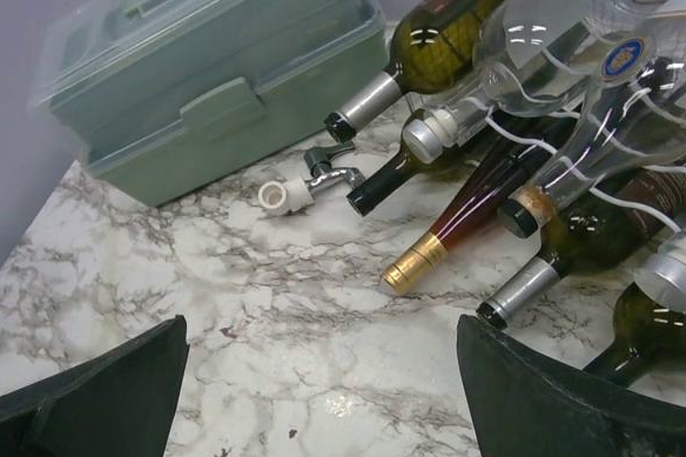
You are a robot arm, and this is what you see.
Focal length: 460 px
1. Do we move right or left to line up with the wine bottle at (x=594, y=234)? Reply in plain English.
Confirmed: right.
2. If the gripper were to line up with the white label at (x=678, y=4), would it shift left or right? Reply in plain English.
Right, no doubt.
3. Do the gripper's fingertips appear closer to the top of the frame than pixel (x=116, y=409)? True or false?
True.
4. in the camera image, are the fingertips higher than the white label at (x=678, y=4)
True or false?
False.
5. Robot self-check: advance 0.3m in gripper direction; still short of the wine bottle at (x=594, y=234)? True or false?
false
